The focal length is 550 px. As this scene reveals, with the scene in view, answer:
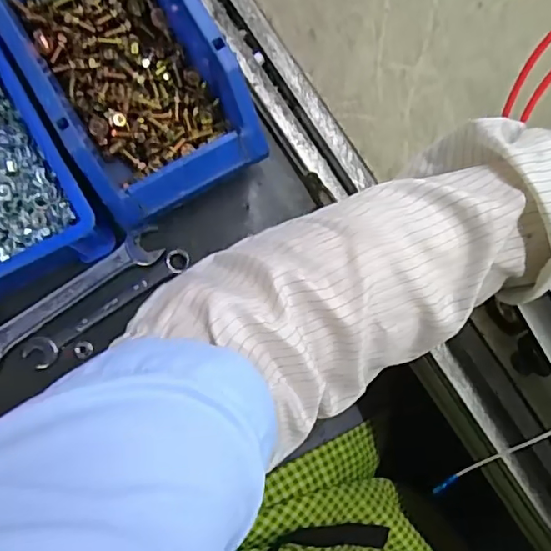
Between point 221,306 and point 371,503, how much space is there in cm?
38.3

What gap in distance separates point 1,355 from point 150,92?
208 millimetres

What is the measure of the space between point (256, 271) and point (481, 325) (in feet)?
0.76

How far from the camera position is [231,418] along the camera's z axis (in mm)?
203

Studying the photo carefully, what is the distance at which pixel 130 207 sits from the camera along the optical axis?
37.2 centimetres

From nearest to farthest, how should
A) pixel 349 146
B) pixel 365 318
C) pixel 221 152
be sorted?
pixel 365 318 < pixel 221 152 < pixel 349 146

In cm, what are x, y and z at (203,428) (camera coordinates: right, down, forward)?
(-2.5, 5.5, 19.2)

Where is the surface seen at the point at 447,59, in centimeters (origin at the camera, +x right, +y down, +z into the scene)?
(13.6, -16.4, 45.0)

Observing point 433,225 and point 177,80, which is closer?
point 433,225

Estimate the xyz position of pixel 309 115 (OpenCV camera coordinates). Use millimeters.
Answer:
(28, -118, 441)

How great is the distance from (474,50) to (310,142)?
15.1 centimetres

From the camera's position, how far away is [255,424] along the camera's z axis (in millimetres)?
213

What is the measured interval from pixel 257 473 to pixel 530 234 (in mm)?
188

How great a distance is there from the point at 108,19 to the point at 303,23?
0.14m

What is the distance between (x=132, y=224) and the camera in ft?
1.24

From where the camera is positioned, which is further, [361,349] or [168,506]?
[361,349]

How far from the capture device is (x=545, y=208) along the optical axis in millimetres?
270

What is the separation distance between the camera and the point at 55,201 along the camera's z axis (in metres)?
0.36

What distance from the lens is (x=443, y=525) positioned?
0.67 m

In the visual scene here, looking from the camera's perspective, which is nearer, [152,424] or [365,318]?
[152,424]

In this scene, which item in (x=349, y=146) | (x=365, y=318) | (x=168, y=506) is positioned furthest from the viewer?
(x=349, y=146)

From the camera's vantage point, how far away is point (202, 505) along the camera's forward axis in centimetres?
17.7

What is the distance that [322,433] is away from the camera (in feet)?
1.76
